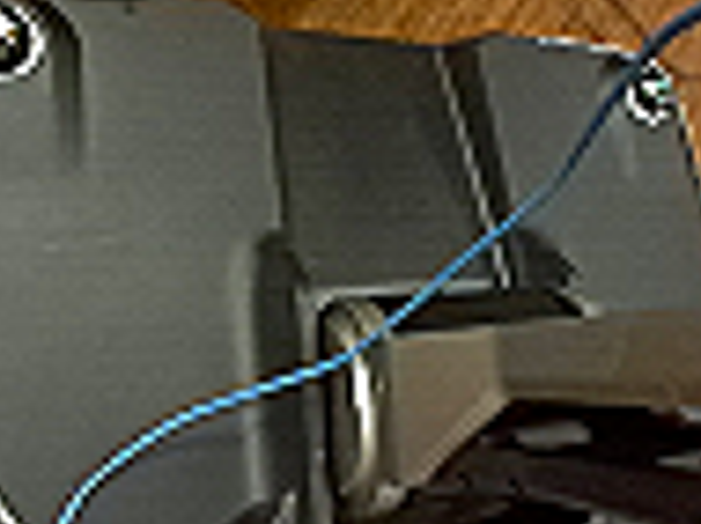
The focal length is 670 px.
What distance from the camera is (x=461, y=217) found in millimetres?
550

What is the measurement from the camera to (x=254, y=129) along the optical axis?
46.9cm

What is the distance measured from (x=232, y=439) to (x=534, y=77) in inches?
15.74

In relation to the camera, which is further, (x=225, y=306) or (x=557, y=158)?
(x=557, y=158)

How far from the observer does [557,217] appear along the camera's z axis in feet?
1.80

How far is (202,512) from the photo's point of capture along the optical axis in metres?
0.40

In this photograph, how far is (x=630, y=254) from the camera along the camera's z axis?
570mm

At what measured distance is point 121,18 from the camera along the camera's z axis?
463 millimetres

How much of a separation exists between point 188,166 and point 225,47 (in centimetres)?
9.6

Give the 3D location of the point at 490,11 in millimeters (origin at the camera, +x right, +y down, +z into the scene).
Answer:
(200, -359, 936)

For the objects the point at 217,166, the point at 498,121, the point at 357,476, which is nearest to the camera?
the point at 357,476

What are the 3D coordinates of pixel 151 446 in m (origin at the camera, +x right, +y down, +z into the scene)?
(-0.114, 0.106, 0.395)

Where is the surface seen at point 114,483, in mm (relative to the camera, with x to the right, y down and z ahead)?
(-131, 124, 387)

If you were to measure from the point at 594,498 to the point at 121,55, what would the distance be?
1.286 feet

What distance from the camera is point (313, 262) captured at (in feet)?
1.61

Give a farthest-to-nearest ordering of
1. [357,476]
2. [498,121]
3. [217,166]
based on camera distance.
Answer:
[498,121]
[217,166]
[357,476]

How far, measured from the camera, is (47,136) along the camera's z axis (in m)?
0.43

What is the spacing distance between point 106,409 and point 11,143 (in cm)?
17.2

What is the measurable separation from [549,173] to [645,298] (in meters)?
0.14

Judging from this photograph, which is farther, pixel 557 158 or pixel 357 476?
pixel 557 158

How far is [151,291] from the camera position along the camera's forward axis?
1.381 feet

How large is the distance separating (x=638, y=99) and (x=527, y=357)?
431mm
